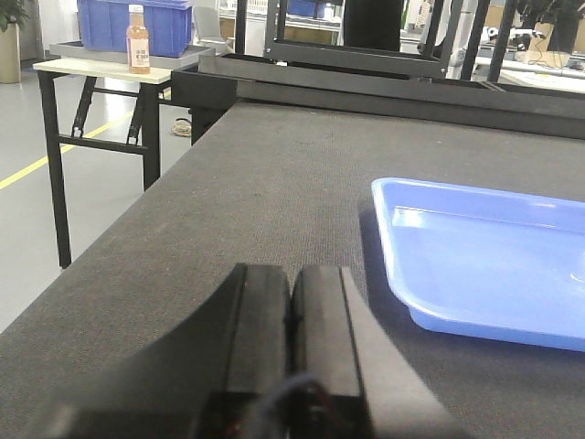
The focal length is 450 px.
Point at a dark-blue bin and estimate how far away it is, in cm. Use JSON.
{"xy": [111, 23], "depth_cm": 138.7}
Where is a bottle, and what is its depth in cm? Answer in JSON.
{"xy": [138, 39], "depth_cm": 127.6}
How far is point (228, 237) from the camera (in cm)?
44.6
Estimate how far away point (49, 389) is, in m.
0.27
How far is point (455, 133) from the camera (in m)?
0.90
